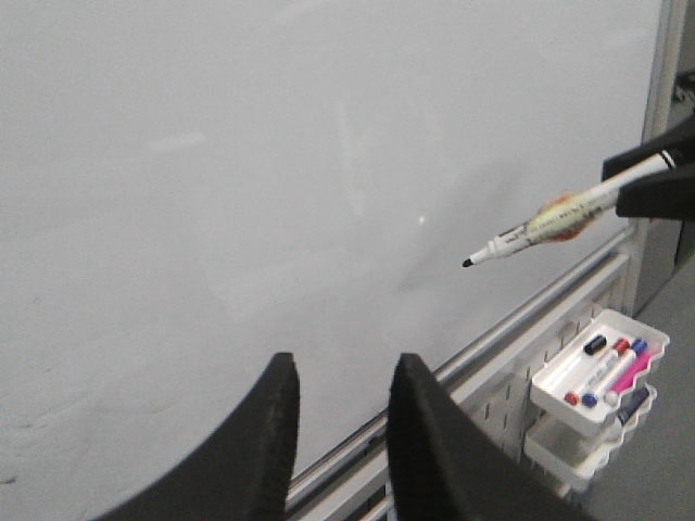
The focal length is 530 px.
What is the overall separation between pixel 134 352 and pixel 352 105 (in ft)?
0.590

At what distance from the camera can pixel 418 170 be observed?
376 millimetres

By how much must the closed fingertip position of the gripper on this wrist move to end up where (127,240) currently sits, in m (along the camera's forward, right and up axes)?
(0.131, -0.101, 0.032)

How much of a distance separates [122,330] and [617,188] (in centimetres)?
27.3

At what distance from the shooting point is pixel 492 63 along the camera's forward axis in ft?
1.307

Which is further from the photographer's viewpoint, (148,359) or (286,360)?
(148,359)

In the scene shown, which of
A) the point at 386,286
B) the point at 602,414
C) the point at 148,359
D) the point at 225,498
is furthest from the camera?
the point at 602,414

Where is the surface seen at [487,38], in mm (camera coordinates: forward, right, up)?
(386, 99, 143)

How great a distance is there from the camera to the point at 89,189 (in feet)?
0.756

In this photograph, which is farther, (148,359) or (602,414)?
(602,414)

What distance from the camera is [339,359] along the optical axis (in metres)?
0.376

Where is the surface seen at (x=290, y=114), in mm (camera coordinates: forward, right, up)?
(289, -31, 67)

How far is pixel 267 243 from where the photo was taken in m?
0.303

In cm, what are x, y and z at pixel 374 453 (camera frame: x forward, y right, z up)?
(44.7, 2.1, -17.8)

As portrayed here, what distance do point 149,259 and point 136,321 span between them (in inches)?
1.24

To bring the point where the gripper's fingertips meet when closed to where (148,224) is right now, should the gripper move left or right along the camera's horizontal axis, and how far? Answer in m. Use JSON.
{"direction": "left", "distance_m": 0.093}

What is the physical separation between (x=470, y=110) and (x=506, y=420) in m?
0.384

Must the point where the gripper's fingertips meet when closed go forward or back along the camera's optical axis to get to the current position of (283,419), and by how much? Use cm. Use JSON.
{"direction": "back", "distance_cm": 2.8}

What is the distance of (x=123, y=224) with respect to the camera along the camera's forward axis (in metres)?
0.244

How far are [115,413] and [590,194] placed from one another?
28.0 centimetres

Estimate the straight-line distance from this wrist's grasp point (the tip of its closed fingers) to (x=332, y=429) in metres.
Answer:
0.297

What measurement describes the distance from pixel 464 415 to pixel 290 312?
24.8cm

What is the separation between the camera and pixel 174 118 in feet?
0.809

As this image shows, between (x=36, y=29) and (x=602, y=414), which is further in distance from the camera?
(x=602, y=414)

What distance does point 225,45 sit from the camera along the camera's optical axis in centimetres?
25.4

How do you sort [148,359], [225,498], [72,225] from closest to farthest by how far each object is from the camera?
[225,498] → [72,225] → [148,359]

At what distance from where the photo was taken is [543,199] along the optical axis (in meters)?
0.518
